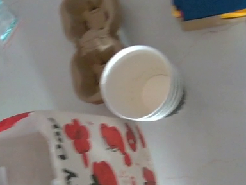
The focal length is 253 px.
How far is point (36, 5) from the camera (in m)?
0.575
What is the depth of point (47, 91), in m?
0.555
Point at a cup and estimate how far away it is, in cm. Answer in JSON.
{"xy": [142, 91], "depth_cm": 40.2}
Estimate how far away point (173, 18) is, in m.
0.440
